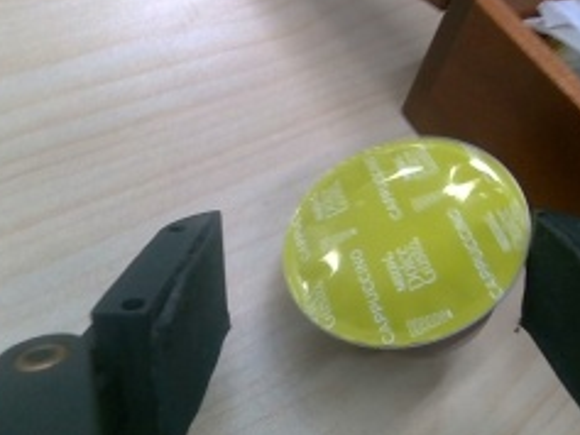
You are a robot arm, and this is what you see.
Question: Is the separation between the box wall near (x=493, y=81) and the camera under 10 centimetres?
Answer: No.

Question: 7 centimetres: is the point at (x=35, y=164) farther than that from the camera?
Answer: Yes.

Question: Could you estimate how far the point at (x=8, y=18) is from the camera in centimeters? Round it. Write numbers in words.
Answer: Seventeen centimetres.

Question: Can you tell me which is farther away, the point at (x=15, y=218) or the yellow-green coffee capsule near (x=407, y=243)?
Answer: The point at (x=15, y=218).

